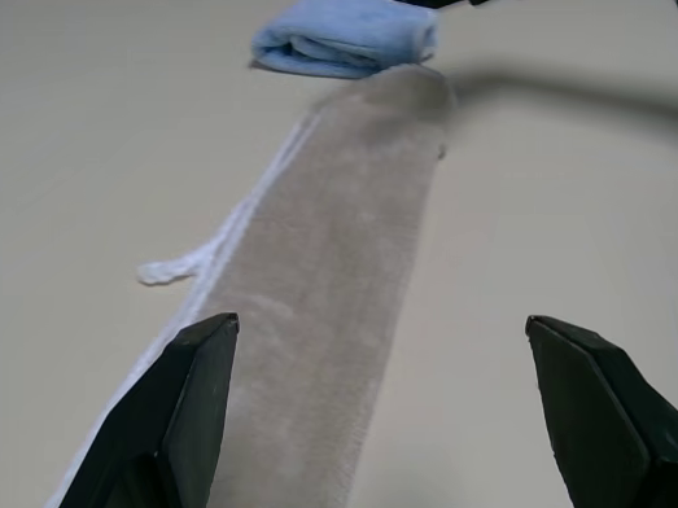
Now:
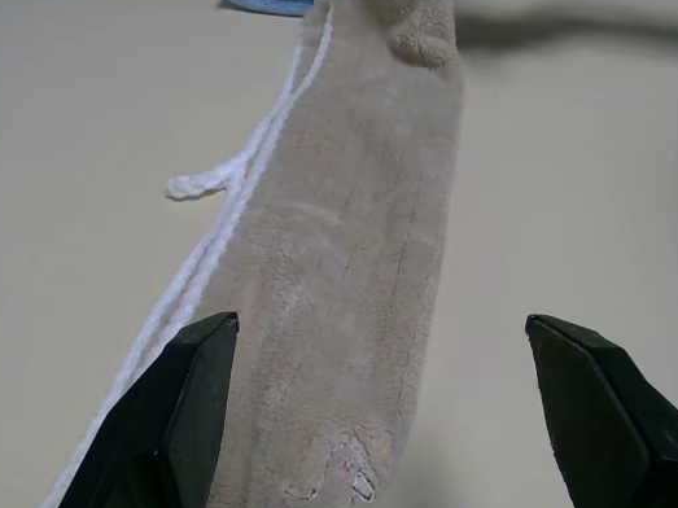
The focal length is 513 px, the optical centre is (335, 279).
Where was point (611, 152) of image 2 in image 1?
[580, 235]
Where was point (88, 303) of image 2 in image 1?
[53, 393]
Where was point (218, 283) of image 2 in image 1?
hidden
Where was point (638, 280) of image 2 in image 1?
hidden
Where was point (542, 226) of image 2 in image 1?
[501, 315]
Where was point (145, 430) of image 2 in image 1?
on the gripper
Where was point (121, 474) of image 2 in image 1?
on the gripper
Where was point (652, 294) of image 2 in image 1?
hidden
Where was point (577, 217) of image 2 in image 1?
[538, 306]
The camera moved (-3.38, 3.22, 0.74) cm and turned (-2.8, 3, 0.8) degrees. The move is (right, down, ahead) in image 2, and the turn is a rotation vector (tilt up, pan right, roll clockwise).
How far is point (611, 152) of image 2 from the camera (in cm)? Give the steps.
In image 1: (580, 235)
Lens distortion: small
Without the rotation = (580, 235) rotated by (2.8, -3, -0.8) degrees = (548, 208)
Disparity in x = 548 - 611 = -63 px
Pixels from centre = 548 - 335 = 213 px
Depth = (focal length * move right - pixels from centre * move ahead) / disparity = (513 * (-3.38) - 213 * 0.74) / (-63) = (-1733.94 - 157.62) / (-63) = -1891.56 / (-63) = 30.0 cm
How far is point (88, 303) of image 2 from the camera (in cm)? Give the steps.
In image 1: (53, 393)
Lens distortion: small
Without the rotation = (53, 393) rotated by (2.8, -3, -0.8) degrees = (22, 374)
Disparity in y = 374 - 303 = 71 px
Pixels from centre = 374 - 279 = 95 px
Depth = (focal length * move down - pixels from centre * move ahead) / disparity = (513 * 3.22 - 95 * 0.74) / 71 = (1651.86 - 70.3) / 71 = 1581.56 / 71 = 22.3 cm
